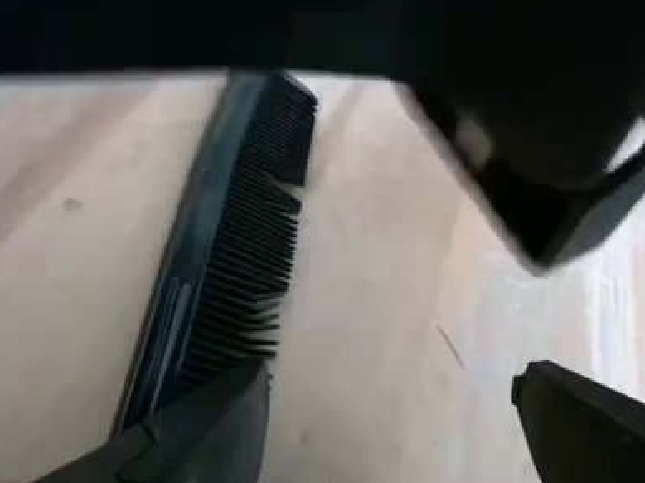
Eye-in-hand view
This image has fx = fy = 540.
### I want to know the distance between the gripper fingertips and the black comb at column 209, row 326. Give it in cm. A rough figure will do.
~4 cm

